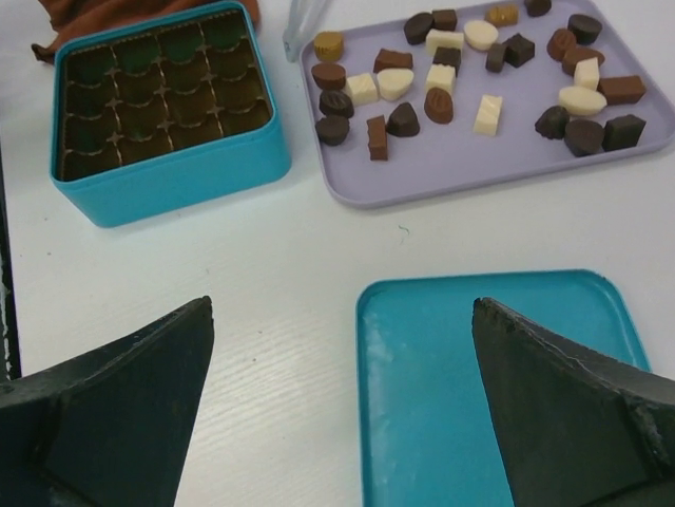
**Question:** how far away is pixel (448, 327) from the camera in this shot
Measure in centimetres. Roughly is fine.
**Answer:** 32 cm

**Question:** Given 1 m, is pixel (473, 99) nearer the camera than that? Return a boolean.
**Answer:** True

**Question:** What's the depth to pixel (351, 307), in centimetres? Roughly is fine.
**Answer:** 34 cm

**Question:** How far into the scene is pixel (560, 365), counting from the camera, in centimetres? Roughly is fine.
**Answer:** 9 cm

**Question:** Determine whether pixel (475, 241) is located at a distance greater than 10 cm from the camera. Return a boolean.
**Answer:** True

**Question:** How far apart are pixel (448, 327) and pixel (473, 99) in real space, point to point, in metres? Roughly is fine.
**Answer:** 0.22 m

